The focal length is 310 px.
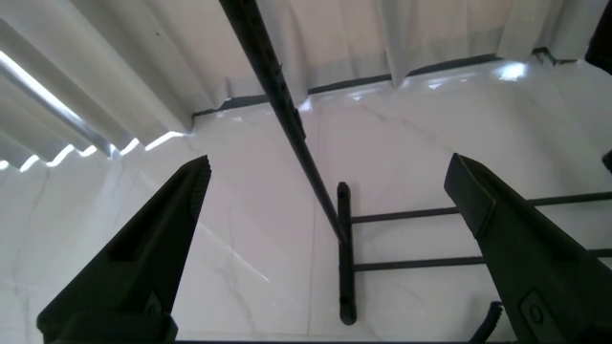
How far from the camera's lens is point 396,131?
1.076 m

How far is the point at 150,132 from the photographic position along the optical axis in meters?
1.413

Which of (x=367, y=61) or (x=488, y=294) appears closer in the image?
(x=488, y=294)

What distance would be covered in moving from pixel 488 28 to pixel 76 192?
1.770m

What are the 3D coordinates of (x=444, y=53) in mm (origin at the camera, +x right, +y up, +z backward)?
(518, 441, -1140)

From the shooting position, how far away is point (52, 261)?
1157 mm

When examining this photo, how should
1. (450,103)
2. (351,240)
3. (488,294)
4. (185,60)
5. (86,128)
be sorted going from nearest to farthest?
(488,294)
(351,240)
(450,103)
(185,60)
(86,128)

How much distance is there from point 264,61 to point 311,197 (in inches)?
25.62

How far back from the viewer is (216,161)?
1.235 m

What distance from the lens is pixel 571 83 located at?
98.8cm

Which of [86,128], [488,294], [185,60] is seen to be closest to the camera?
[488,294]

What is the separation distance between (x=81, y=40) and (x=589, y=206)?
5.343 ft

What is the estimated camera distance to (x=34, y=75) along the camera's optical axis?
1.158 m

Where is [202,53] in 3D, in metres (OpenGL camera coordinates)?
(-0.400, 0.475, -1.221)

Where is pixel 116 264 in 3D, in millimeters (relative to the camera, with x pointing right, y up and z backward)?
(-87, -42, -143)

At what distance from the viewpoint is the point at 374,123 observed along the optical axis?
3.691 feet

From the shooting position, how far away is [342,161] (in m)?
1.067

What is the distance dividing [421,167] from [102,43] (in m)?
1.159

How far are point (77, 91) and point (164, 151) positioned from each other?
1.345 ft

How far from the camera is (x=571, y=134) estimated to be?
0.888m

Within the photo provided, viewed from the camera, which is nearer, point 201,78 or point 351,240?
point 351,240

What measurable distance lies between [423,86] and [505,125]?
323mm

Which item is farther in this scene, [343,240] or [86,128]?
[86,128]
